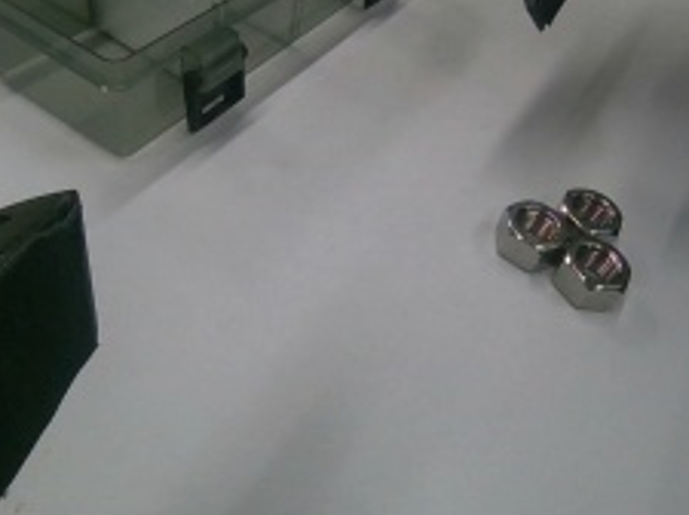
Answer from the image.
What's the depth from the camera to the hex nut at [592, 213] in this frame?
22.9 cm
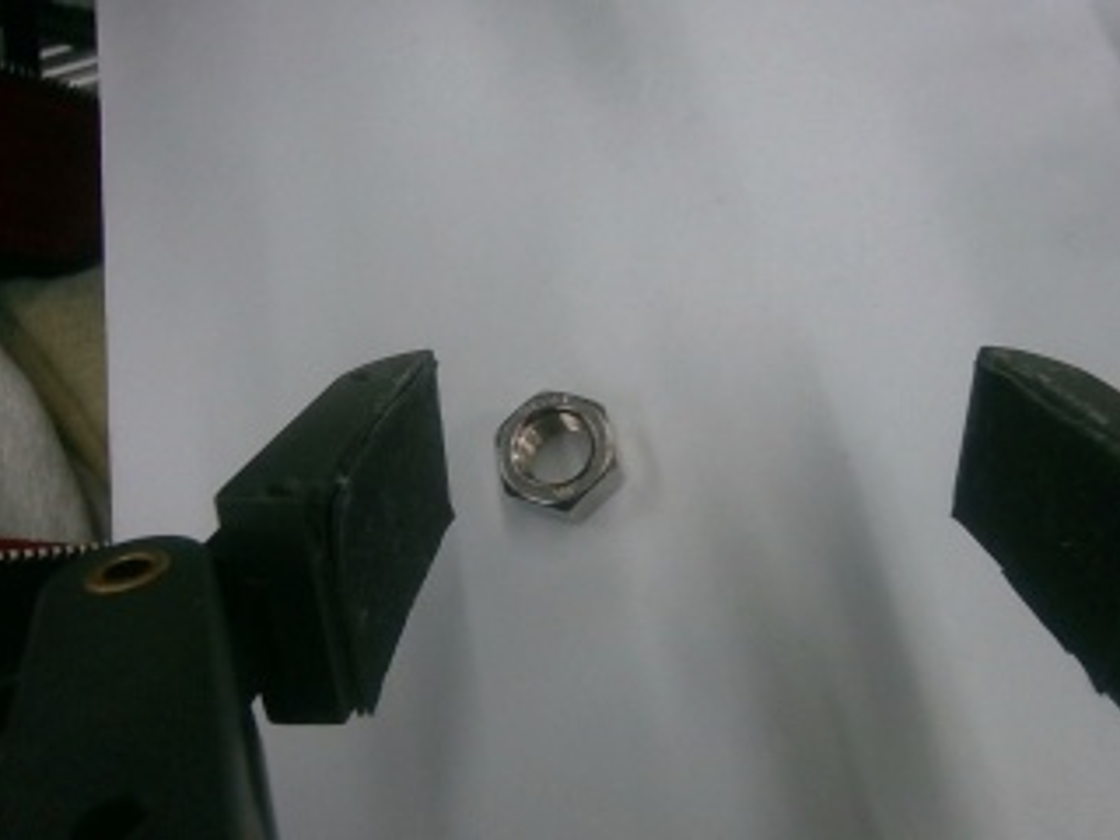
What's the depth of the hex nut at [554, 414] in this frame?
13.7 cm
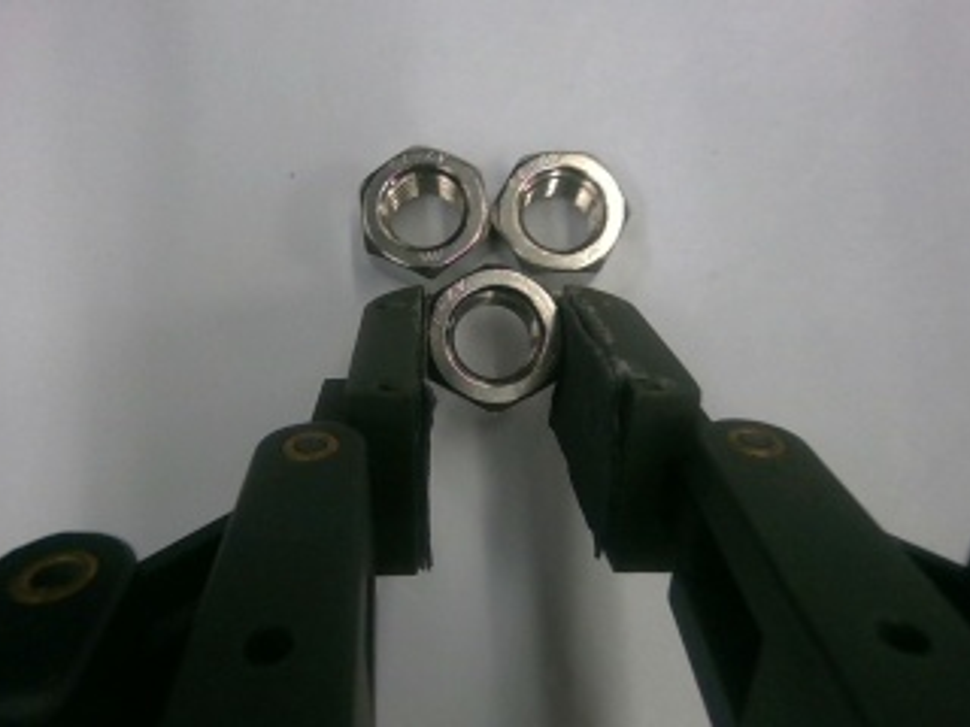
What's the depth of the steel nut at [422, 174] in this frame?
10.9 cm
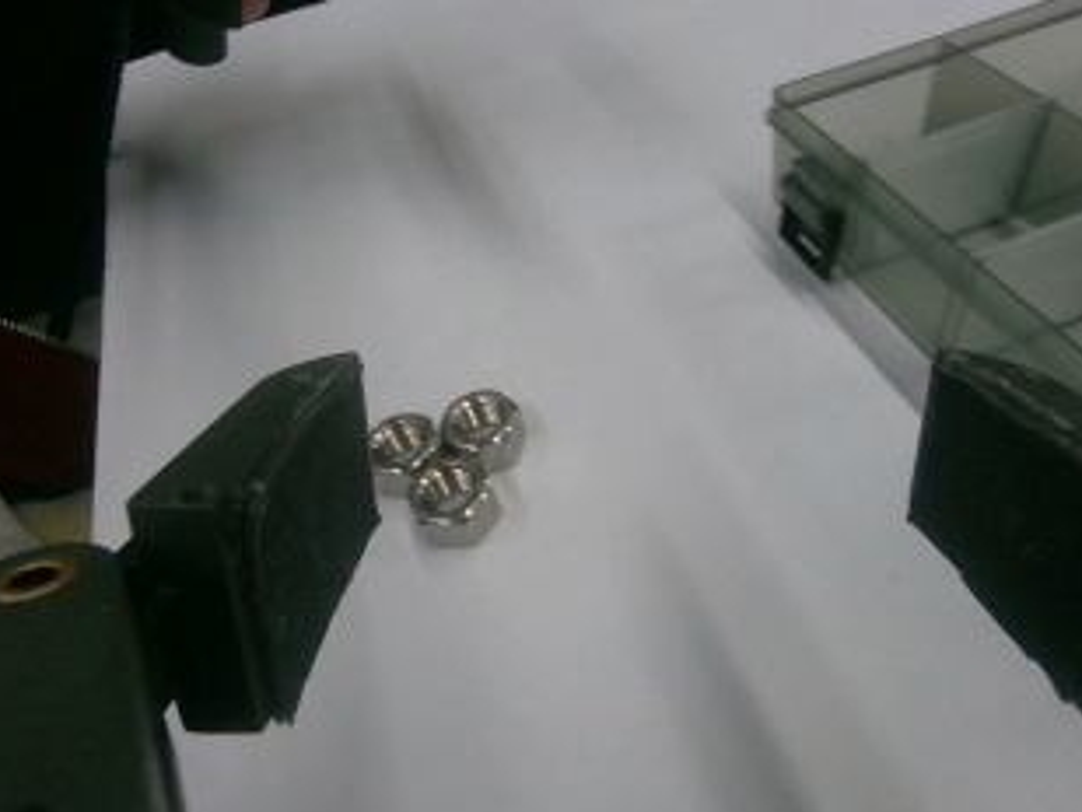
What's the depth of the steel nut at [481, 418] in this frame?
21.0 cm
